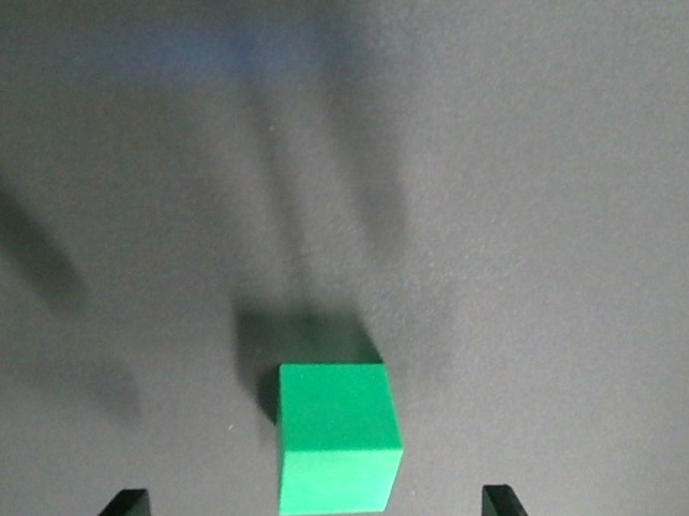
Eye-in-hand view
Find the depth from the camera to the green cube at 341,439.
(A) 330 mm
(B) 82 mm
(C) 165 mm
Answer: C
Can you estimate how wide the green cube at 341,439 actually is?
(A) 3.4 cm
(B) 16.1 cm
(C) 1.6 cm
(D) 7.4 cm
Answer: A
